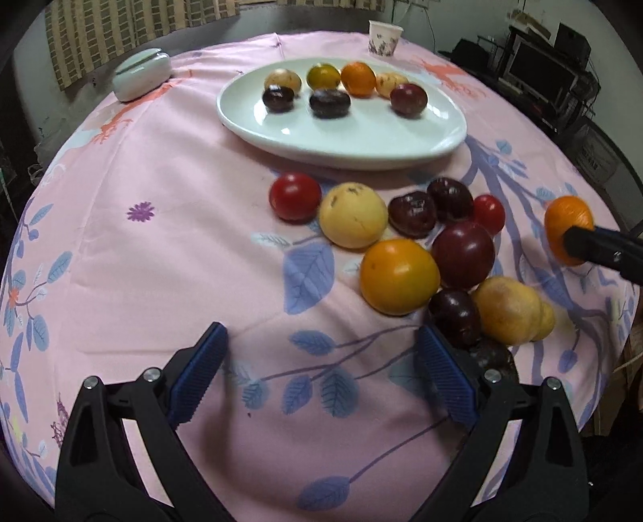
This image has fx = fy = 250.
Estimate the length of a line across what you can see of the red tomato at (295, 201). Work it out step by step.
Actual size ≈ 3.0 cm
Edge pixels: (295, 173), (295, 221)
Size in pixels = 221 − 173 = 48 px
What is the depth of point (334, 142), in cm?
19.7
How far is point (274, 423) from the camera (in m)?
0.095
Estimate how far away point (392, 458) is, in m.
0.080
